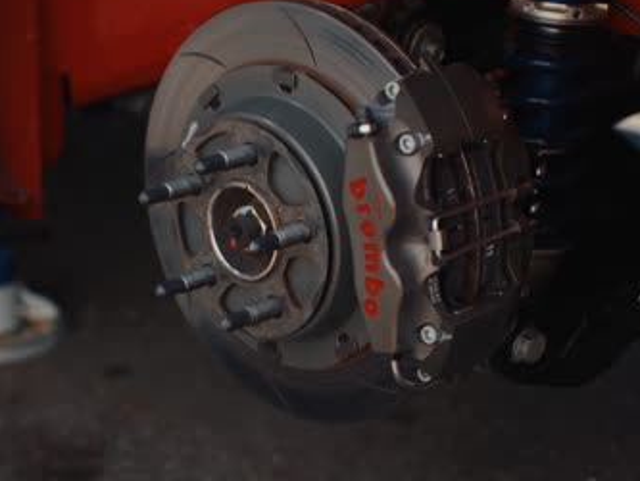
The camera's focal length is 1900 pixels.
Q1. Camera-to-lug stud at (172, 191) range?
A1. 5.2 feet

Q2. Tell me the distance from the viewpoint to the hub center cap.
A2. 5.1 feet

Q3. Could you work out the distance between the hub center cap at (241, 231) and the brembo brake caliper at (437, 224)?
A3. 0.6 feet

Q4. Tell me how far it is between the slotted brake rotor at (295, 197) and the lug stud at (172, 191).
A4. 0.4 feet

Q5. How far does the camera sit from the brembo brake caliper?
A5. 4.7 feet

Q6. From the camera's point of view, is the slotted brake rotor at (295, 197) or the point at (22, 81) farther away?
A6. the point at (22, 81)

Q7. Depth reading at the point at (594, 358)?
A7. 5.5 feet

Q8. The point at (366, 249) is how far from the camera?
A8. 4.8 feet

